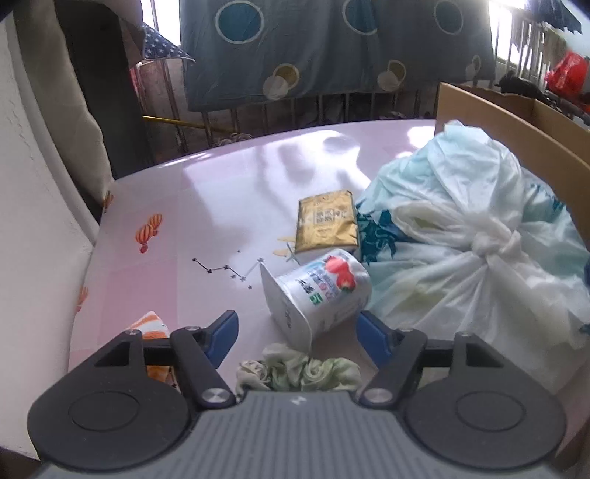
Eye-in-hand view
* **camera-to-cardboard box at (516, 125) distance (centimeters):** 18.7
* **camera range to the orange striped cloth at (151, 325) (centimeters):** 16.4
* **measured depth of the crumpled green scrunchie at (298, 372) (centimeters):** 14.5
